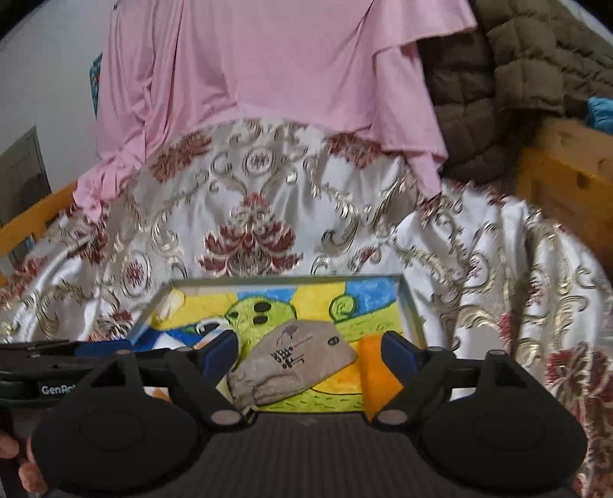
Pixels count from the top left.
> How long would a straight line from the pink sheet @ (268, 65) to the beige sock @ (295, 358) be? Answer in inches.
32 inches
> Hey, which is nearer the camera, the beige sock @ (295, 358) or point (292, 28)?
the beige sock @ (295, 358)
> The shallow tray @ (412, 307) — depth? Answer in inches.
12 inches
> Find the depth of the pink sheet @ (268, 65). Answer in inches.
27 inches
> Distance to point (346, 54) exceeds distance to point (264, 284) by how much? Answer in inches.
10 inches
> how far away is point (407, 326) from the camera in this shot
Answer in inches.
12 inches
> I need to know if point (304, 182) is closer than 8.2 inches to the camera.
nope
